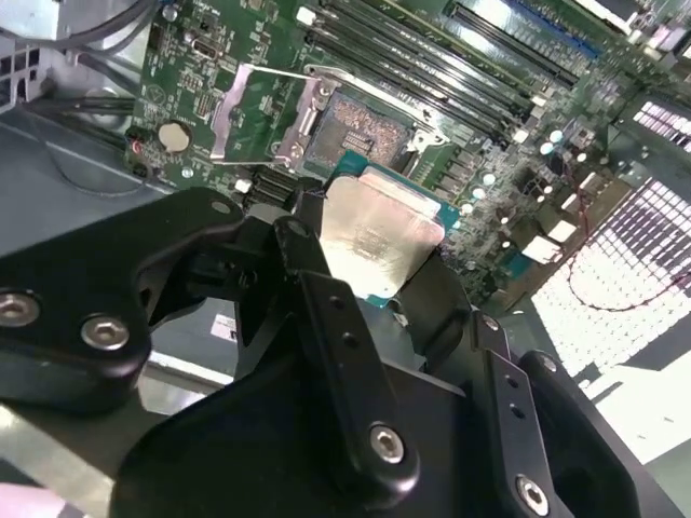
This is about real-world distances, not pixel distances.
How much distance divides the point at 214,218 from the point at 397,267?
0.247ft

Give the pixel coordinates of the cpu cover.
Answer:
(229, 118)

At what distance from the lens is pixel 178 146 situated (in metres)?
0.290

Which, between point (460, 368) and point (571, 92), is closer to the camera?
point (460, 368)

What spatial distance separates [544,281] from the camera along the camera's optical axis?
312mm

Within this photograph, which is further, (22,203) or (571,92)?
(571,92)

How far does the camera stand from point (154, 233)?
0.083 metres

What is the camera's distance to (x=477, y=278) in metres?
0.356

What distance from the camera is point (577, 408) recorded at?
97mm

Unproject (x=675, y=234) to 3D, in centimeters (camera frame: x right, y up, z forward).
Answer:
(18.2, 1.2, 23.2)

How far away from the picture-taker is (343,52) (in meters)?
0.257

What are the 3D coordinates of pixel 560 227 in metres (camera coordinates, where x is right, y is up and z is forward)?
(0.150, 0.021, 0.294)

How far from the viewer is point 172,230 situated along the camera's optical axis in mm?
87

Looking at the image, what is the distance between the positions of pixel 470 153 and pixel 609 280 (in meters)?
0.118

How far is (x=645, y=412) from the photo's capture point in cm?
48.4

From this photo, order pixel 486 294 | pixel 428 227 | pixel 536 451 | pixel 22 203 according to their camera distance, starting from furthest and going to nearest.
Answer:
pixel 486 294 → pixel 22 203 → pixel 428 227 → pixel 536 451

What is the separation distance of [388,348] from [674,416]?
16.29 inches

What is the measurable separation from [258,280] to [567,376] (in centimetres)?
8.2
